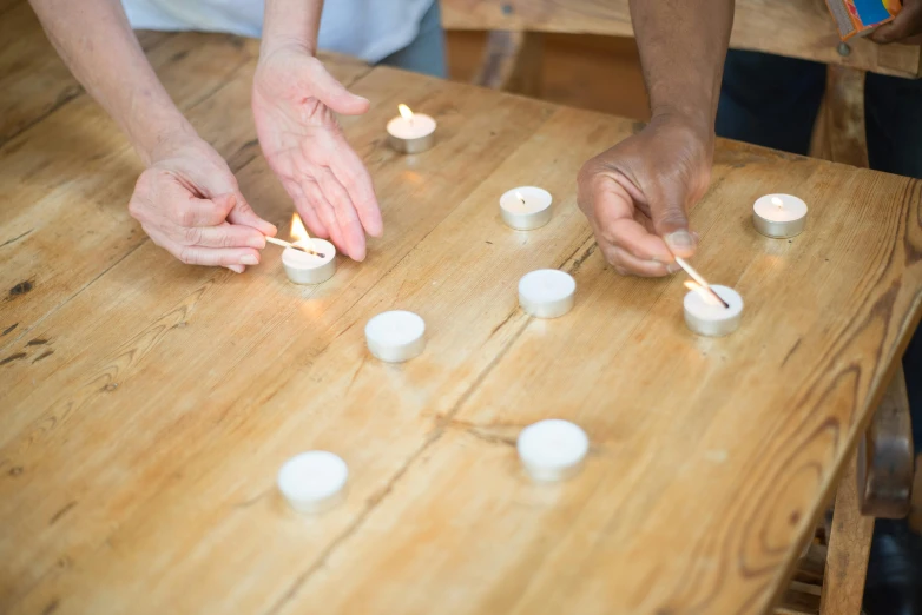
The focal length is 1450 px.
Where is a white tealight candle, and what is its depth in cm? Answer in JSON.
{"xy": [552, 449], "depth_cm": 80.4}
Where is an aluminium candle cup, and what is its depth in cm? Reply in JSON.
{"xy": [313, 481], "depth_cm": 79.7}
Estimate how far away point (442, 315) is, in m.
0.913
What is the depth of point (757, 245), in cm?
93.9
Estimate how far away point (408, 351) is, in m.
0.879
